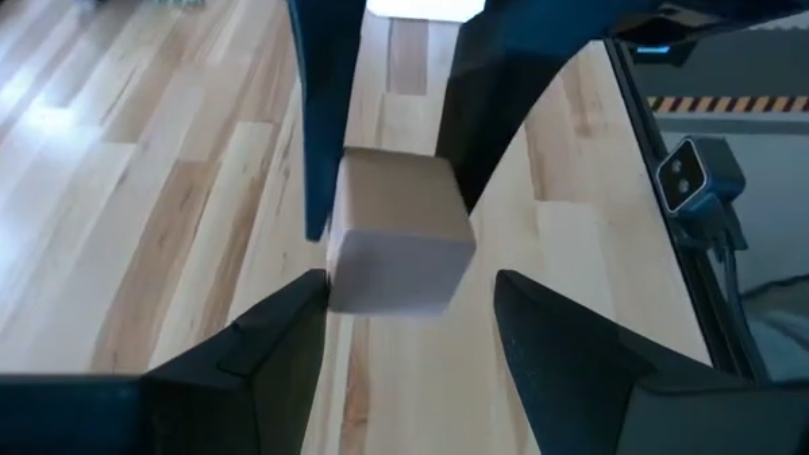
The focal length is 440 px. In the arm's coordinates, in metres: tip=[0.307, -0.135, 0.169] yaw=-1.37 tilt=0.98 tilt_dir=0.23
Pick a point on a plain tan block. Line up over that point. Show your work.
Plain tan block: at (401, 241)
Spot straight below the gripper: (419, 291)
Error right in the picture ≈ -0.005 m
Error up in the picture ≈ 0.000 m
Picture right, in the arm's axes = (cos(yaw), sin(yaw)) = (cos(-1.37), sin(-1.37)) = (0.199, -0.980)
Picture up, in the arm's axes = (-sin(yaw), cos(yaw)) = (0.980, 0.199)
Move = error right · picture right + error up · picture up = -0.005 · (0.199, -0.980) + 0.000 · (0.980, 0.199) = (-0.001, 0.005) m
New position = tip + move = (0.307, -0.135) + (-0.001, 0.005) = (0.306, -0.130) m
Distance to move = √((-0.001)² + 0.005²) = 0.005 m
Lined up already (within 0.02 m)? 0.005 < 0.02, so yes
